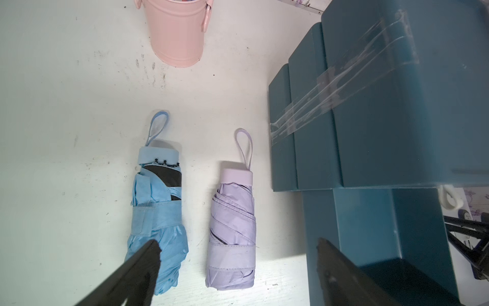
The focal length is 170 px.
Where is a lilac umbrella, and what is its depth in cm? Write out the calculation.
Pixel: (231, 232)
Edge pixels: (210, 208), (254, 210)
Apparent size = √((254 - 210)² + (210 - 208)²) = 44 px
Physical size ≈ 6.8 cm
Distance from the camera = focal length × physical size / apparent size = 170 × 6.8 / 44 = 26.3 cm
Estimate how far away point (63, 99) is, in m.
0.26
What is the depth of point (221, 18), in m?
0.38
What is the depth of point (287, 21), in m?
0.44
